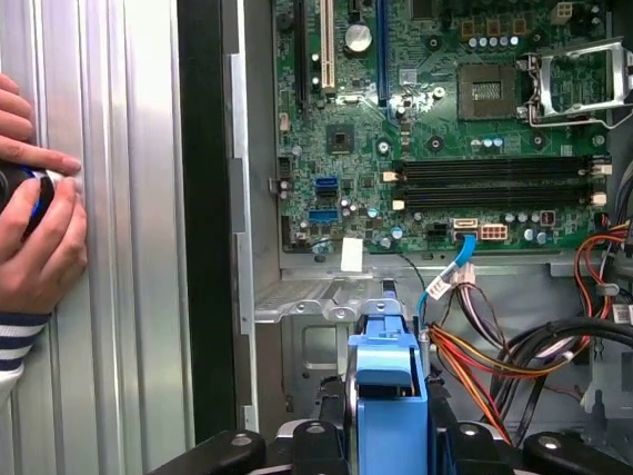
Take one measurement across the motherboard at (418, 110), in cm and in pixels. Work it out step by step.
Physical span ≈ 21.9 cm
Edge pixels: (277, 110), (578, 110)
Span in pixels = 578 - 277 = 301 px
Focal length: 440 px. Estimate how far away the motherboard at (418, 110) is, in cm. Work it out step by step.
Distance = focal length × physical span / span in pixels = 440 × 21.9 / 301 = 32.0 cm
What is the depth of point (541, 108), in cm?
32.0
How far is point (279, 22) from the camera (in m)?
0.33
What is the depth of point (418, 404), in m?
0.13
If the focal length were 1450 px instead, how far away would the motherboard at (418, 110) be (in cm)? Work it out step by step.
Distance = focal length × physical span / span in pixels = 1450 × 21.9 / 301 = 105.5 cm
